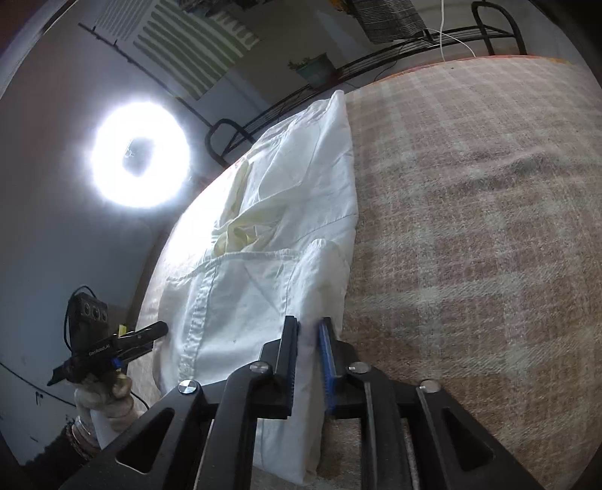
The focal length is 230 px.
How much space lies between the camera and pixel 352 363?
0.082 meters

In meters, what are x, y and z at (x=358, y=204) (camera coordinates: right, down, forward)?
(0.046, -0.047, 0.181)

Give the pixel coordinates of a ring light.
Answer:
(140, 155)

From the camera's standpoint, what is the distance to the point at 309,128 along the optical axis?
0.269 m

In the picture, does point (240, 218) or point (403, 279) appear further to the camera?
point (240, 218)

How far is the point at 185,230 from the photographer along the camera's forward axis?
1.821 ft

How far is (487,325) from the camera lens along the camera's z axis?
8.6 centimetres

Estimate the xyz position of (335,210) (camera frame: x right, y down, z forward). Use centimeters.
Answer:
(2.6, -4.1, 17.9)

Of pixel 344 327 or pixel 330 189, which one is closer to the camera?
pixel 344 327

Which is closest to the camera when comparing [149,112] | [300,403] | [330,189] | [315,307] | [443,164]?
[300,403]

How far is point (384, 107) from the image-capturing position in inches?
8.96

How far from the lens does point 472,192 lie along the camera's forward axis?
120mm

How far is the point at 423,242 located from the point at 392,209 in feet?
0.128

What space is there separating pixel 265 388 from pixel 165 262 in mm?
585

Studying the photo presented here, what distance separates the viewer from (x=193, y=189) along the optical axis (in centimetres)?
62.2

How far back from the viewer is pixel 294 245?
18.5 centimetres

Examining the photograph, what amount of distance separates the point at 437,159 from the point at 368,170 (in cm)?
6.5

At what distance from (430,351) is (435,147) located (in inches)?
6.24
